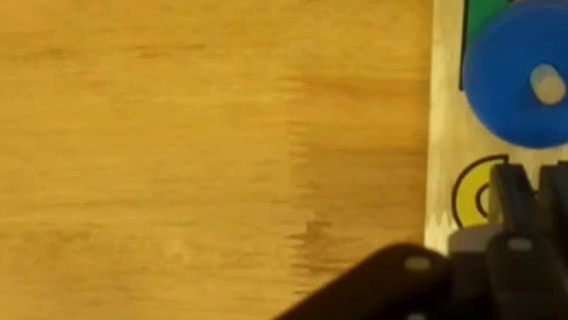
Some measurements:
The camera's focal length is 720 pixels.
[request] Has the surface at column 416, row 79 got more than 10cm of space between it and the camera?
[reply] Yes
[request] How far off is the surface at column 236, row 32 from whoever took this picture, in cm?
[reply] 20.1cm
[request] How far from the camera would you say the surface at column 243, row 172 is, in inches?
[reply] 8.5in
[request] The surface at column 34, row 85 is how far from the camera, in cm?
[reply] 21.8cm
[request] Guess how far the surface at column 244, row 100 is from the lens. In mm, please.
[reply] 208mm
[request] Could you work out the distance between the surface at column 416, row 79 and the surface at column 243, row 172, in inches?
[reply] 2.3in
